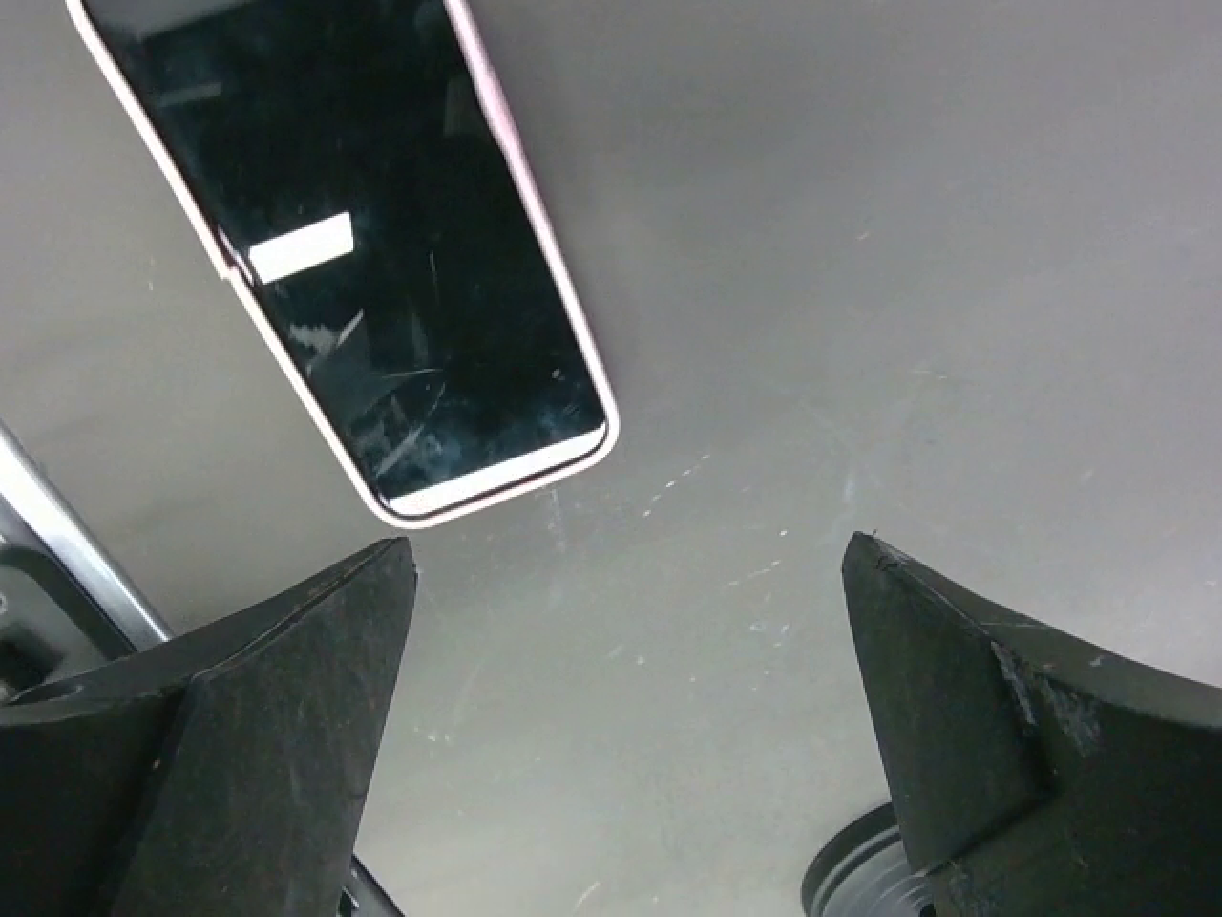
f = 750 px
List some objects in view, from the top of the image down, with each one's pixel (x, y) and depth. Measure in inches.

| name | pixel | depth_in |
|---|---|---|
| smartphone with pink case | [358, 172] | 7.0 |
| black round object | [863, 872] | 12.9 |

